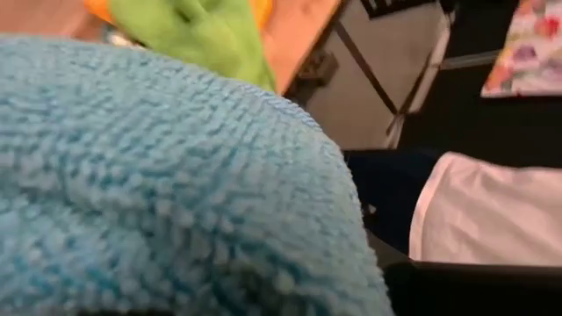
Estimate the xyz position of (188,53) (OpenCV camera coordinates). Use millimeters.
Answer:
(-87, -97, 259)

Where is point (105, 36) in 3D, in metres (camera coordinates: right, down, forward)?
(-0.181, -0.127, 0.288)

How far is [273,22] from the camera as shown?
0.41m

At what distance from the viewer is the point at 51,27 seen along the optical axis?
0.26 meters

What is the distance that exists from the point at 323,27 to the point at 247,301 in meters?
0.50

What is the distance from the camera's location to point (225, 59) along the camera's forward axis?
0.896ft

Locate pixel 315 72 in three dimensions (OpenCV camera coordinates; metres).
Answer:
(0.046, -0.125, 0.403)

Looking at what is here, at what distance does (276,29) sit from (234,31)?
5.85 inches

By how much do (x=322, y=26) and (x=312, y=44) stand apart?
4.1 centimetres

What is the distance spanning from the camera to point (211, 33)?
0.869 ft

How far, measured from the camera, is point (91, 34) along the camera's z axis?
281mm

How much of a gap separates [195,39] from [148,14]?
46mm

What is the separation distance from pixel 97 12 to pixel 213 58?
11.9 cm

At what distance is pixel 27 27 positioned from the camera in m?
0.25

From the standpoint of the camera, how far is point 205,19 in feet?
0.86

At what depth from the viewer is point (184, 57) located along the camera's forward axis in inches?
10.19

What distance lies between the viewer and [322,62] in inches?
15.91

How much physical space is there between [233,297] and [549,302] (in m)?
0.04
